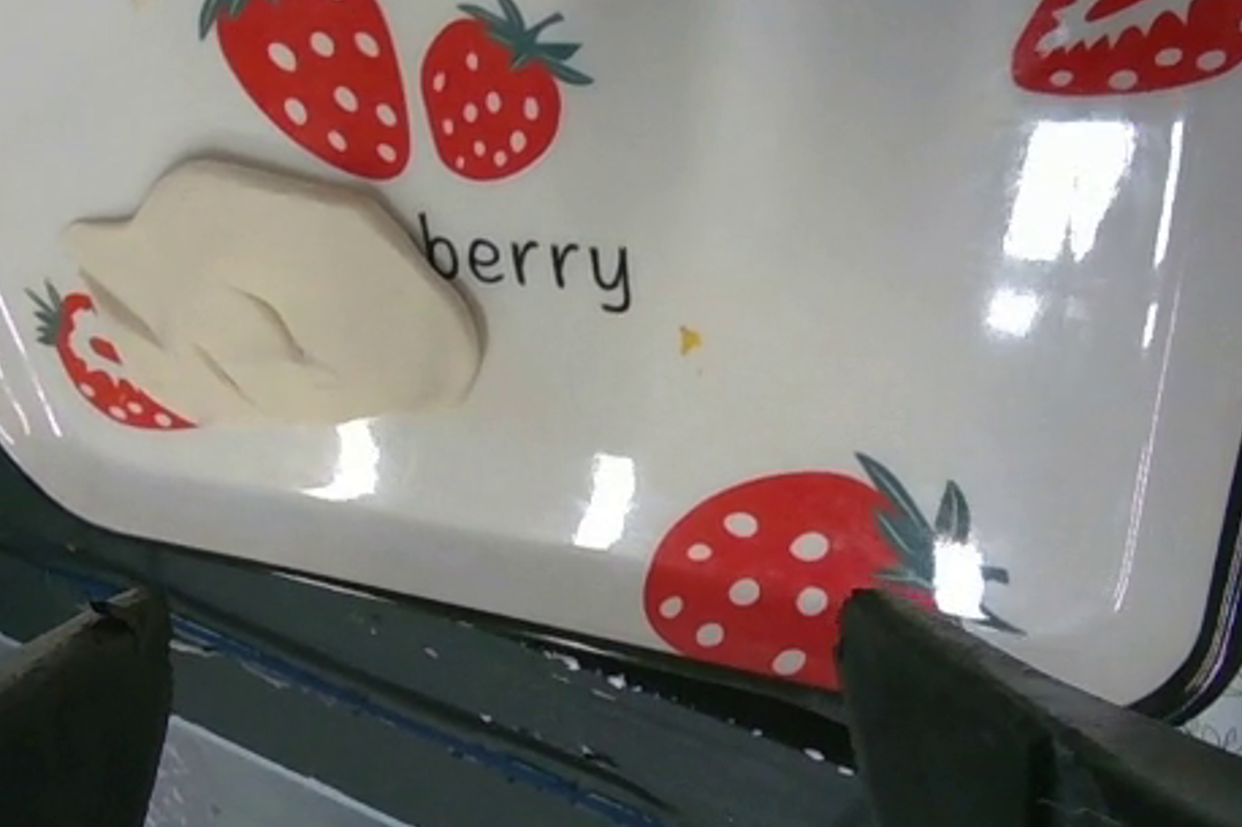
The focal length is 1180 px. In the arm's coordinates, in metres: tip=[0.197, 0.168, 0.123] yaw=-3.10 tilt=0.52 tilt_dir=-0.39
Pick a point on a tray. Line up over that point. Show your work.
Tray: pixel (860, 210)
Where the gripper would land: (779, 228)
Error right in the picture ≈ 0.015 m
Error up in the picture ≈ 0.007 m
Picture right, in the arm's axes = (cos(yaw), sin(yaw)) = (cos(-3.10), sin(-3.10)) = (-0.999, -0.042)
Picture up, in the arm's axes = (-sin(yaw), cos(yaw)) = (0.042, -0.999)
Move = error right * picture right + error up * picture up = 0.015 * (-0.999, -0.042) + 0.007 * (0.042, -0.999) = (-0.015, -0.008) m
New position = tip + move = (0.197, 0.168) + (-0.015, -0.008) = (0.182, 0.160) m
Distance to move = sqrt((-0.015)^2 + (-0.008)^2) = 0.017 m
Lined up already (within 0.02 m)? 0.017 < 0.02, so yes
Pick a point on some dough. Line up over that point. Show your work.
Dough: pixel (286, 318)
Where the gripper would land: (779, 228)
Error right in the picture ≈ -0.124 m
Error up in the picture ≈ -0.053 m
Picture right, in the arm's axes = (cos(yaw), sin(yaw)) = (cos(-3.10), sin(-3.10)) = (-0.999, -0.042)
Picture up, in the arm's axes = (-sin(yaw), cos(yaw)) = (0.042, -0.999)
Move = error right * picture right + error up * picture up = -0.124 * (-0.999, -0.042) + (-0.053) * (0.042, -0.999) = (0.122, 0.058) m
New position = tip + move = (0.197, 0.168) + (0.122, 0.058) = (0.319, 0.226) m
Distance to move = sqrt(0.122^2 + 0.058^2) = 0.135 m
Lined up already (within 0.02 m)? 0.135 >= 0.02, so no
